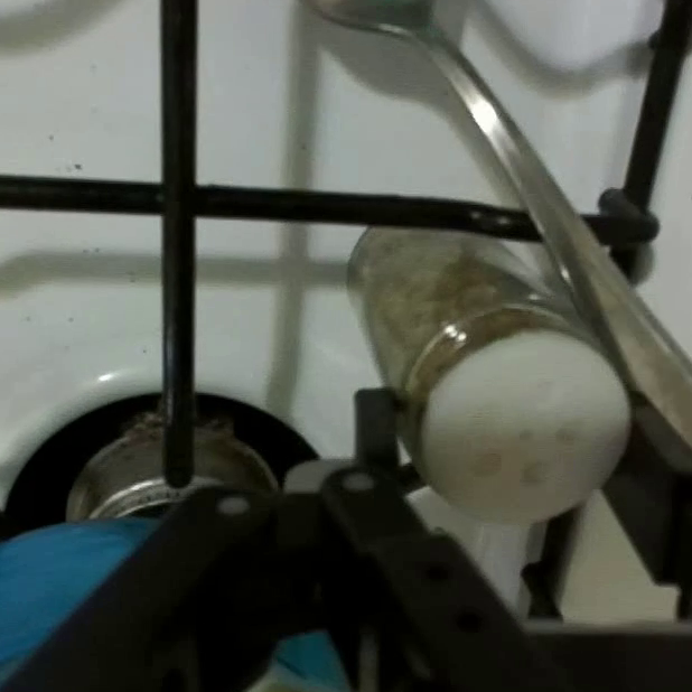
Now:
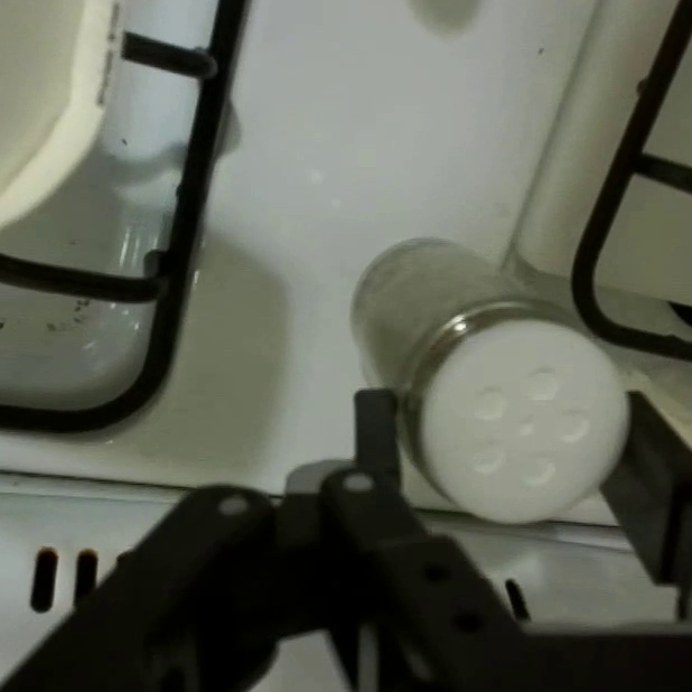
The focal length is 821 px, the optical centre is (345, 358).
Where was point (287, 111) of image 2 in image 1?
[597, 593]
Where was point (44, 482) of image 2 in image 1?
out of view
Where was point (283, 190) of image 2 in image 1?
hidden
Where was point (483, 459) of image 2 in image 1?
moved
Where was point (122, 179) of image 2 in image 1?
hidden
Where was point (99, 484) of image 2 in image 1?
out of view
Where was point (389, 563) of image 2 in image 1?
on the gripper
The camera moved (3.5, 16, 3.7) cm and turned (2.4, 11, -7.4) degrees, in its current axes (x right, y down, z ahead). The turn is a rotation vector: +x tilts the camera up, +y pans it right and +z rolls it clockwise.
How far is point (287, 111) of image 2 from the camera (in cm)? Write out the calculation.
In image 1: (597, 593)
Lens distortion: small
Without the rotation = (597, 593) rotated by (-2.4, -11, 7.4) degrees = (401, 642)
Shift in y = 642 − 111 = 531 px
Pixels from centre = 642 − 358 = 284 px
Depth = (focal length × move down − pixels from centre × move ahead) / shift = (821 × 16 − 284 × 3.7) / 531 = (13136 − 1050.8) / 531 = 12085.2 / 531 = 22.8 cm
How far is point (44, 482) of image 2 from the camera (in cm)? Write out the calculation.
In image 1: out of view, so can't triangulate
Depth by eye ≈ 25.5 cm
